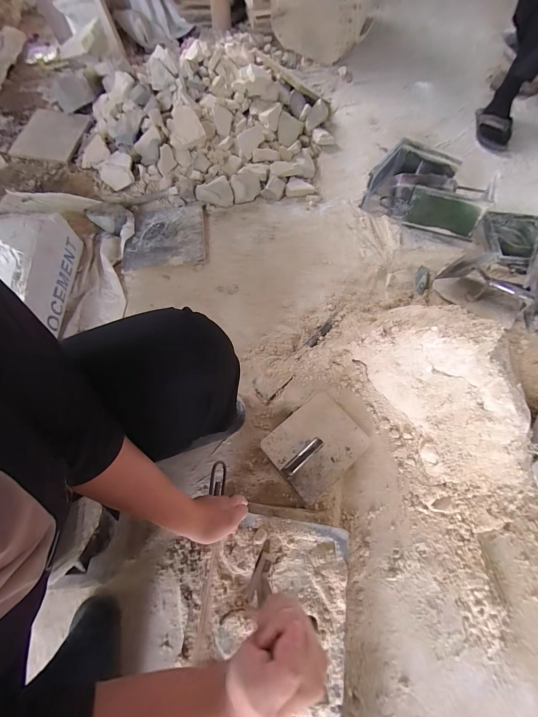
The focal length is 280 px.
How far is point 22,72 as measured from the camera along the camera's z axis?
113.2 centimetres

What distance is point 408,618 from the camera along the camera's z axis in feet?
1.708

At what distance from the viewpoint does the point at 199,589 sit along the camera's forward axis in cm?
44.1

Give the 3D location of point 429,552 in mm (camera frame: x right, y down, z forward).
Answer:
(326, 395, 564)

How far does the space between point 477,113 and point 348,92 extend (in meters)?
0.536

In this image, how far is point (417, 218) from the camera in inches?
33.42

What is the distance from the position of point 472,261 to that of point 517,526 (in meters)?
0.632

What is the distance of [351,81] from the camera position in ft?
4.006

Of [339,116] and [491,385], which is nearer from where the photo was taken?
[491,385]

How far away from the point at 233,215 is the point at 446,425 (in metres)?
0.846

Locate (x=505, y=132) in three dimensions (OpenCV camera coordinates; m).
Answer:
(0.897, -0.856, 1.052)

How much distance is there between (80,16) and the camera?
3.712 ft

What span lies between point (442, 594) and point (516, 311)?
27.17 inches

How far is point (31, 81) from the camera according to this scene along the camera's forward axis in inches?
43.41

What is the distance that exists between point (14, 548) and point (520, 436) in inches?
28.51

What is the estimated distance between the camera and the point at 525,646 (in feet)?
1.685

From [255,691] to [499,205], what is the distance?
1.326m

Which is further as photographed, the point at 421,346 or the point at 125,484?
the point at 421,346

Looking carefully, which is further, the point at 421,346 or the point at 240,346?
the point at 240,346

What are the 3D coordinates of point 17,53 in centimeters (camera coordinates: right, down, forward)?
(-106.8, -129.3, 117.8)

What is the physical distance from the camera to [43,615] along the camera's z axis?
523mm

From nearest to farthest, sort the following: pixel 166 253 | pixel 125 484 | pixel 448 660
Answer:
pixel 125 484, pixel 448 660, pixel 166 253

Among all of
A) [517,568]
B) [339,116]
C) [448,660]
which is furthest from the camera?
[339,116]
